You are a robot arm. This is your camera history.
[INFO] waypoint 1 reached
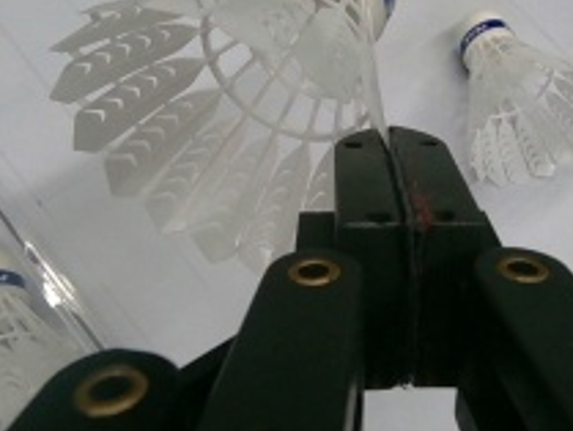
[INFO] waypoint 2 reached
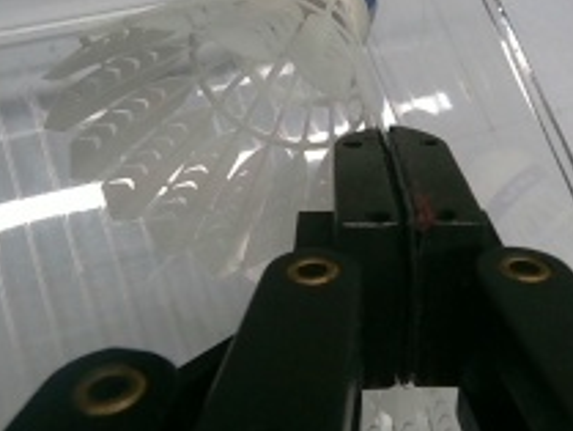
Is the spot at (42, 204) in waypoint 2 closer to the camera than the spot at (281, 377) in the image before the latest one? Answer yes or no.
No.
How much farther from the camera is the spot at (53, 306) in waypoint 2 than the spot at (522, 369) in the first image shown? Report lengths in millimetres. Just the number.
116
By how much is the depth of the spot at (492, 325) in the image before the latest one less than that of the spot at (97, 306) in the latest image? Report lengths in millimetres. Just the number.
108
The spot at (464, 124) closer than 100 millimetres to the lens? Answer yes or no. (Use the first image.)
No.
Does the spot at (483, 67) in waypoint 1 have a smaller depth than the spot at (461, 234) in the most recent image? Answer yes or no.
No.
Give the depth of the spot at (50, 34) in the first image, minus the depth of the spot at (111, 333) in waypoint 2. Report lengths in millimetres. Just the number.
91
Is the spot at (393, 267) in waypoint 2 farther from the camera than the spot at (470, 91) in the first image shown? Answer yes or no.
No.
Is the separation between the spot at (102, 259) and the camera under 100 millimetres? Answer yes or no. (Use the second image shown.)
No.
